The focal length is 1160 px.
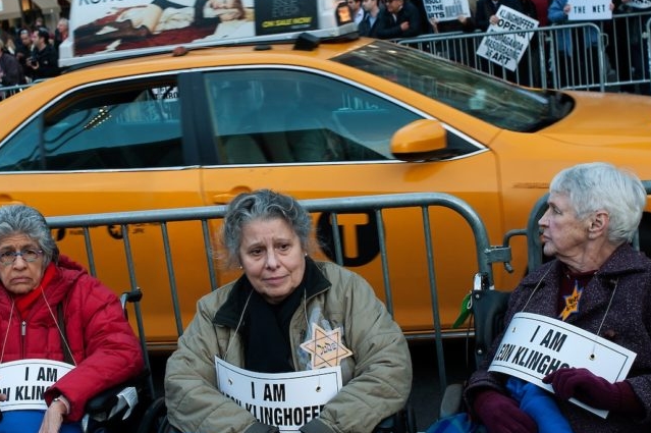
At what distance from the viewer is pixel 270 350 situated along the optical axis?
3868 mm

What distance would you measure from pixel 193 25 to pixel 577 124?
7.23ft

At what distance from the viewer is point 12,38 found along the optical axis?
2756cm

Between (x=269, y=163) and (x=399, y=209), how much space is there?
774mm

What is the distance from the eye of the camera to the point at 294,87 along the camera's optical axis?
233 inches

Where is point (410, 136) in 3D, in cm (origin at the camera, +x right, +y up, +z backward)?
(40, 38, -546)

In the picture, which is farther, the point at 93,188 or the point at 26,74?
the point at 26,74

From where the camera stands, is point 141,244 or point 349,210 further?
point 141,244

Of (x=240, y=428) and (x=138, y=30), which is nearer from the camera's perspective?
(x=240, y=428)

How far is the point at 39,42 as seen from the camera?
63.9 feet

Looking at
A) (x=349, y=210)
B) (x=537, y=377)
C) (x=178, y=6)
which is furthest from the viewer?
(x=178, y=6)

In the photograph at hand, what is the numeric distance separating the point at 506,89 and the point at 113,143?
2.19m

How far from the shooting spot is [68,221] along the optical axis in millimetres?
4798

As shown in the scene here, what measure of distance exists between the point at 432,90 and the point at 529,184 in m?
0.85

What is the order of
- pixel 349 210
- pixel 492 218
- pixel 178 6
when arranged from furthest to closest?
pixel 178 6
pixel 492 218
pixel 349 210

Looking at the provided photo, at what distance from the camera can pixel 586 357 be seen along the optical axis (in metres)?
3.57

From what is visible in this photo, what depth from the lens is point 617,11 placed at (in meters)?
13.8

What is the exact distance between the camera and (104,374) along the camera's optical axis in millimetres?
4089

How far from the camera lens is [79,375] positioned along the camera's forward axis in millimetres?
4056

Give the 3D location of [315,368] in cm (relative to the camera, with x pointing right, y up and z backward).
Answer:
(-3, -50, -383)

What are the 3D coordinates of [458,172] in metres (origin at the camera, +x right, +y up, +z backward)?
(0.63, 0.21, -5.54)

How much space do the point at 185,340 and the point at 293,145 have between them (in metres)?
2.04

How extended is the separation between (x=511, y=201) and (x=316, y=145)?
3.37 ft
